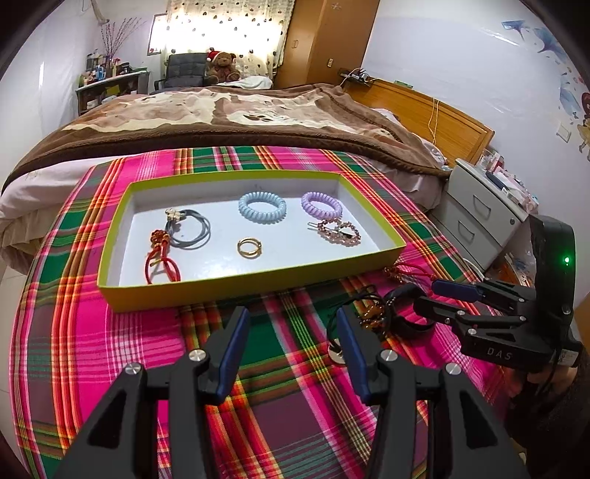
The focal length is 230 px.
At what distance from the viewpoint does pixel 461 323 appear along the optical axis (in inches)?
5.21

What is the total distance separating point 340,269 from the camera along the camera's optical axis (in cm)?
19.5

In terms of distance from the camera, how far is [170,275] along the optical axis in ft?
0.547

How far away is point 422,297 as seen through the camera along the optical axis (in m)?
0.177

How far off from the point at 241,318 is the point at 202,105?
115.1 centimetres

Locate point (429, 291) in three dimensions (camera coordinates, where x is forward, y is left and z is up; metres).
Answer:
(0.226, -0.160, -0.044)

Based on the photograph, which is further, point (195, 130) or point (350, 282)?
point (195, 130)

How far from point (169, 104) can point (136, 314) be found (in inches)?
43.66

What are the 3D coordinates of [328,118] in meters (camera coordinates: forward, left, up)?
(1.117, -0.206, 0.771)

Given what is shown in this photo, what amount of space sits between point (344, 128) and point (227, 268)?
3.529 feet

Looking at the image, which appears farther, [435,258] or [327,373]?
[435,258]

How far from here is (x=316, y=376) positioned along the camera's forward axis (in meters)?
0.144

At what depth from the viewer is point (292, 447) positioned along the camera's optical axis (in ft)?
0.340

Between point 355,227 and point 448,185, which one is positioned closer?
point 355,227

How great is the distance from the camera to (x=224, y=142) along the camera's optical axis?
1.596 feet

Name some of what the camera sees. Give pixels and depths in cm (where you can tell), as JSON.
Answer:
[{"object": "wooden headboard", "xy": [431, 111], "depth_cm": 106.0}, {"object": "red cord", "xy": [166, 262]}, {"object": "brown blanket", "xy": [240, 114], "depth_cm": 79.8}, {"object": "beaded clip", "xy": [337, 229], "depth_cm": 25.0}, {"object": "shallow yellow-green box", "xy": [236, 291], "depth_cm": 16.4}, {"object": "blue coil tie", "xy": [262, 206]}]

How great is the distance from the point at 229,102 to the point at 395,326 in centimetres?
124.8

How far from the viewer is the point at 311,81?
1587 mm
